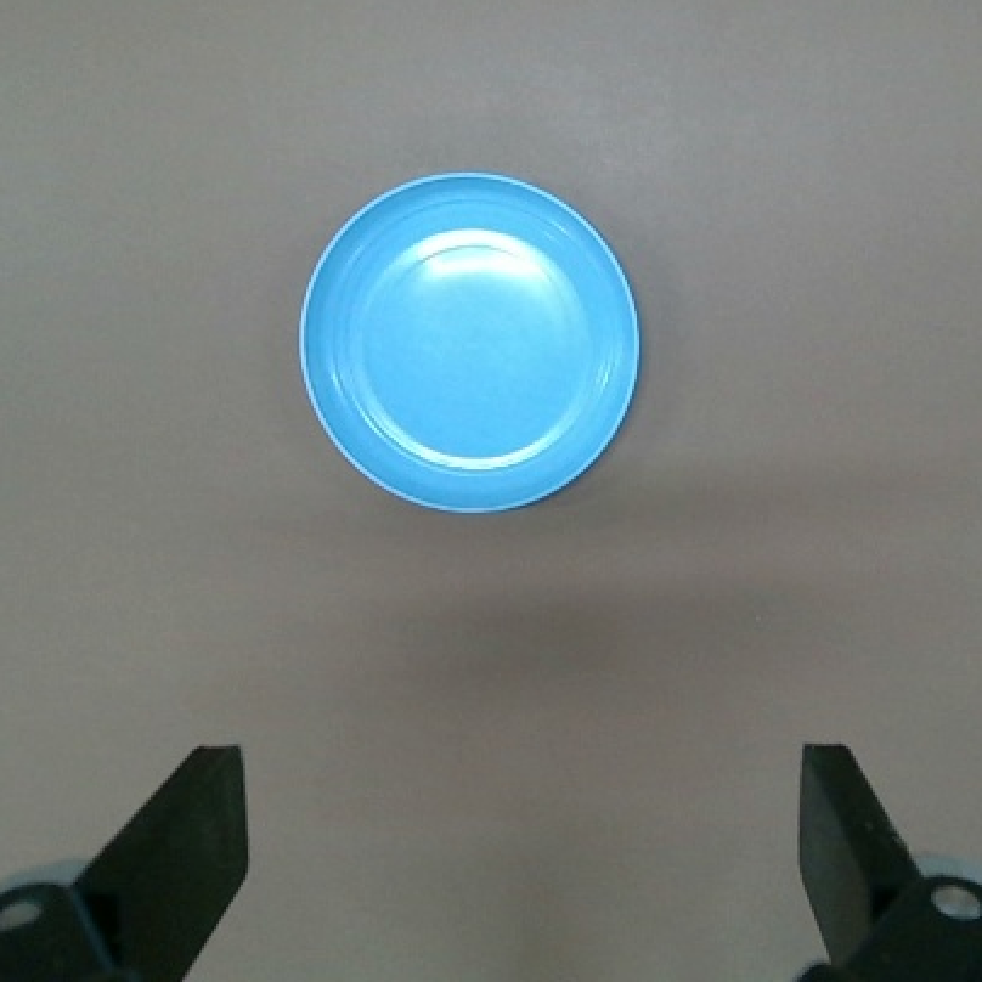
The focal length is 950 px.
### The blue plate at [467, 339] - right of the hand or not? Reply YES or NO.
NO

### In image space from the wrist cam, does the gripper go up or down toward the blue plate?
up

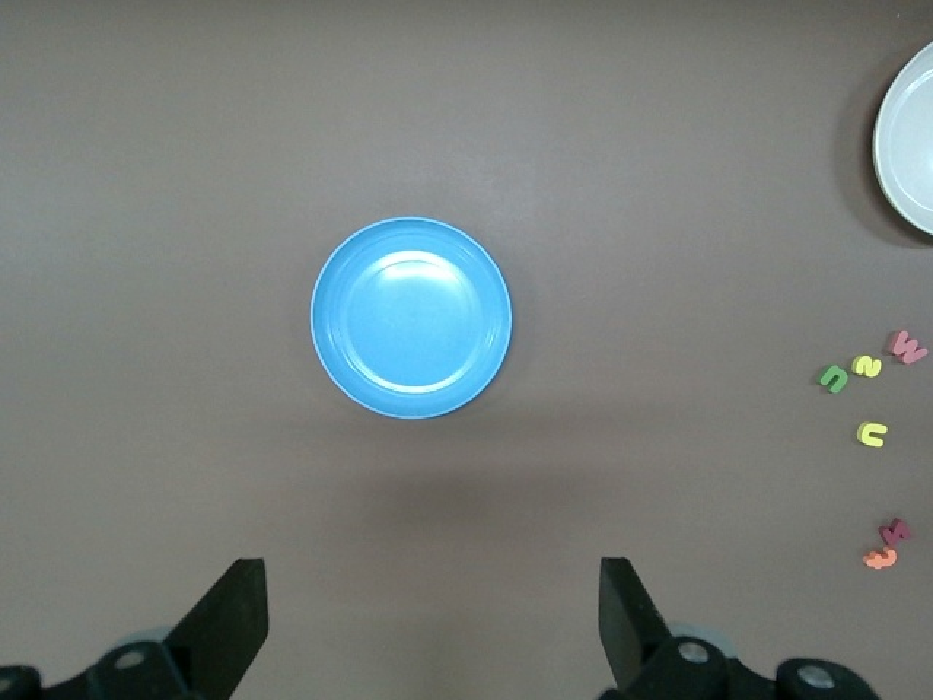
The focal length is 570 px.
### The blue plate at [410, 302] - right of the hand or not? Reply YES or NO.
NO

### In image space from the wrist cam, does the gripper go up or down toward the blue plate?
up

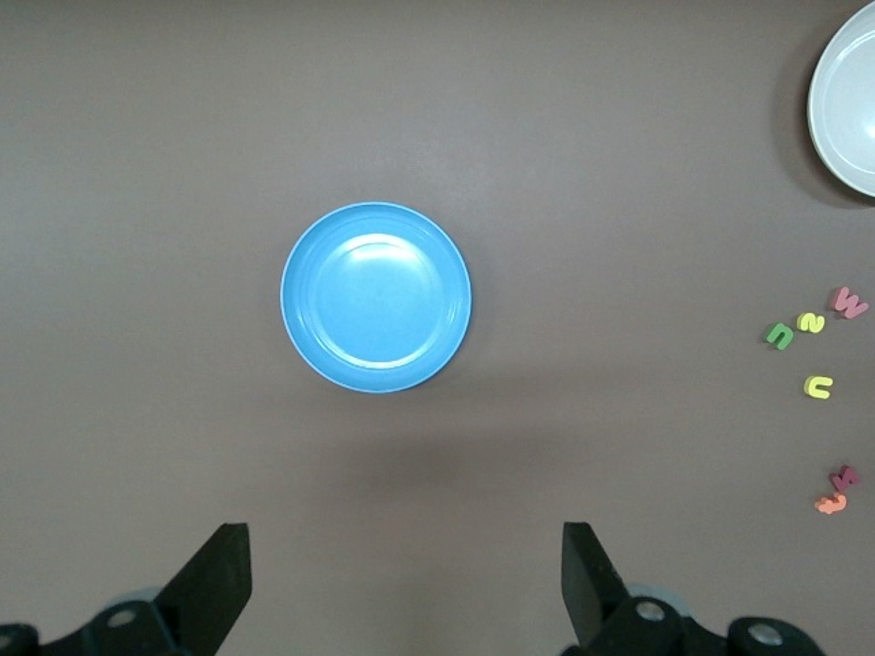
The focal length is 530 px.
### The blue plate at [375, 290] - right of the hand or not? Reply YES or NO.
NO

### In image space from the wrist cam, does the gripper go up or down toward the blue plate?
up

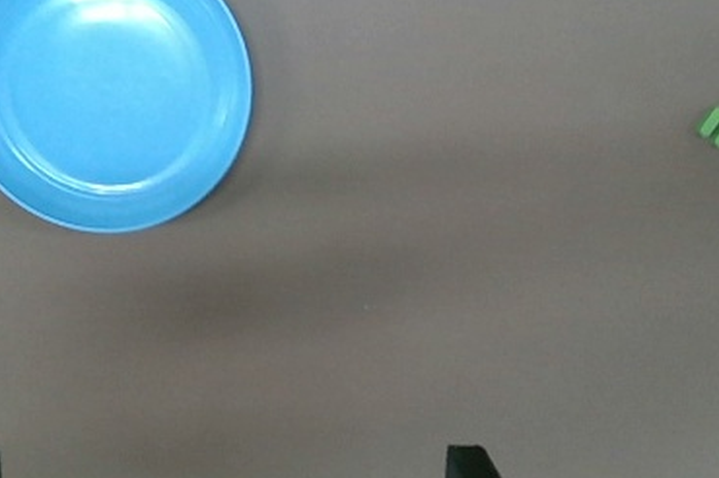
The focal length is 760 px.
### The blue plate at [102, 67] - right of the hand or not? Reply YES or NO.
NO

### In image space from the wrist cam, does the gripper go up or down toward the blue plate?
up

